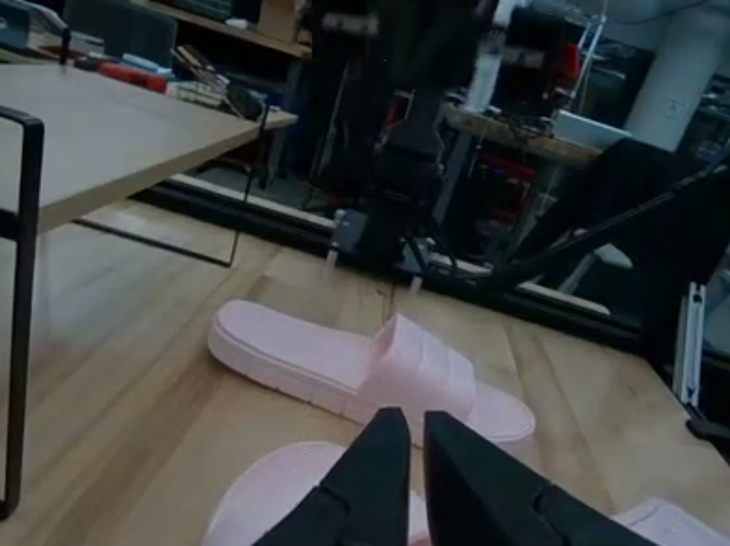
how far is the slides near (376, 363) away from the gripper tips -> 321 mm
